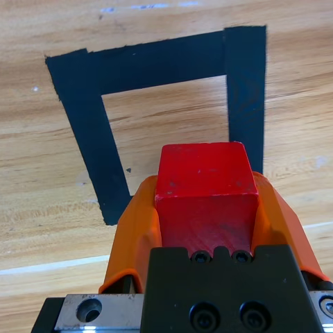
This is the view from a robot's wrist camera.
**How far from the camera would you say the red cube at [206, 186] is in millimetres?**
108

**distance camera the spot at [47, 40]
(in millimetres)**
125

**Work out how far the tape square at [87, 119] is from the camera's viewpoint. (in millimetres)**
143

